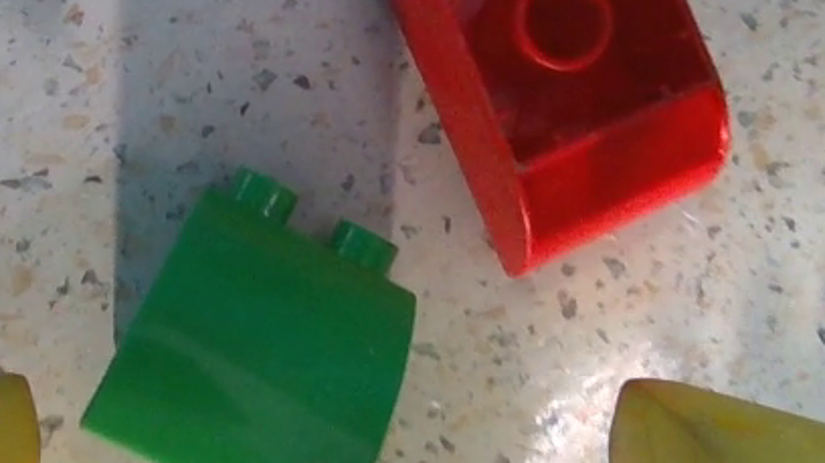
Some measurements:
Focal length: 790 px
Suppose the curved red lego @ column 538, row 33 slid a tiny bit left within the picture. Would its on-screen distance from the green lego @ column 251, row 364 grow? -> no
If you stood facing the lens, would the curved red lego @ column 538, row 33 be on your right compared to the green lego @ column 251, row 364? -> no
